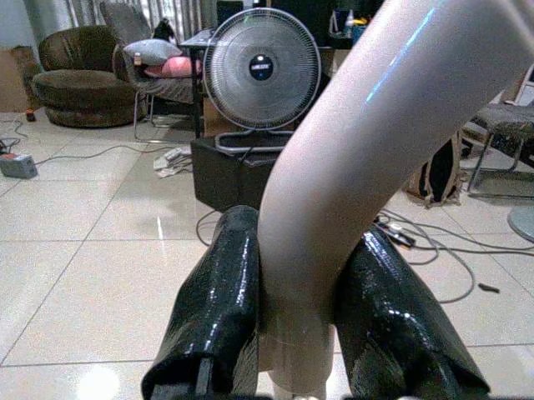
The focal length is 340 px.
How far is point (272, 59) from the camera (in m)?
1.218
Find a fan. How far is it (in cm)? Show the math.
Location: (260, 68)
Endpoints: (204, 82), (319, 77)
Size in the image = sqrt((319 - 204)**2 + (82 - 77)**2) = 115 px
True size ~ 42.4 cm
Distance = focal length * true size / size in the image = 340 * 42.4 / 115 = 125.4 cm
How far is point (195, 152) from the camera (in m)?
1.413
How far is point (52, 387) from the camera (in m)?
0.811
